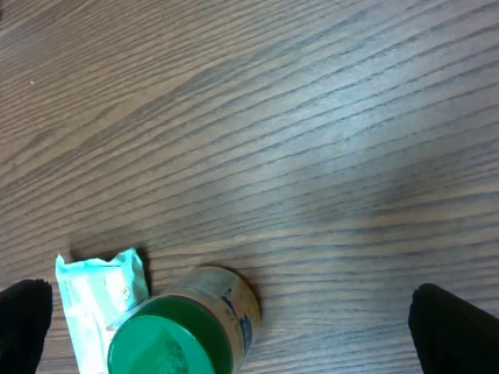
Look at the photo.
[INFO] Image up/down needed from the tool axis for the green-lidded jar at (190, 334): Down
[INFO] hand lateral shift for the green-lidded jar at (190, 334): Left 2.1cm
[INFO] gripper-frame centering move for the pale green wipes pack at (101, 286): Left 9.5cm, then down 12.3cm
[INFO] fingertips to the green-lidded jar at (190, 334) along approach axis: 6.2cm
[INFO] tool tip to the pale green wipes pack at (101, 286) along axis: 13.8cm
